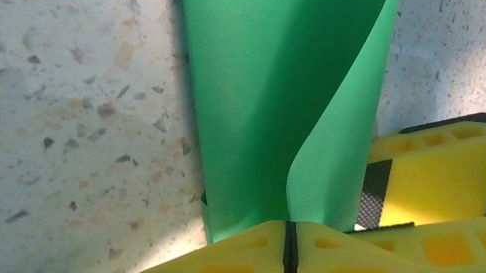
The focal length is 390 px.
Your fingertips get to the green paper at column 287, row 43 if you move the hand 0 centimeters to the left, 4 centimeters up and 3 centimeters forward.
